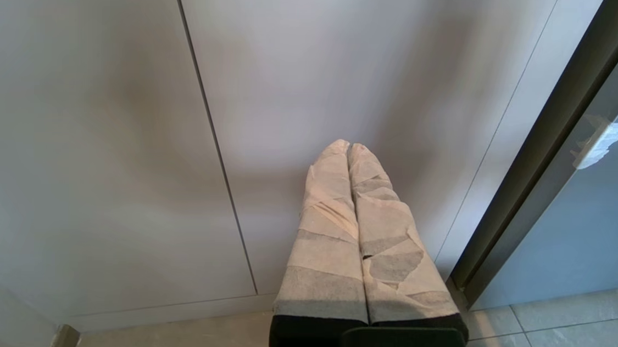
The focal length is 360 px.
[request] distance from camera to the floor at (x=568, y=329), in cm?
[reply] Approx. 99 cm
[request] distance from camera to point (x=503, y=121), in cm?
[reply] Approx. 59 cm
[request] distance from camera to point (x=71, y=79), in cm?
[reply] Approx. 43 cm
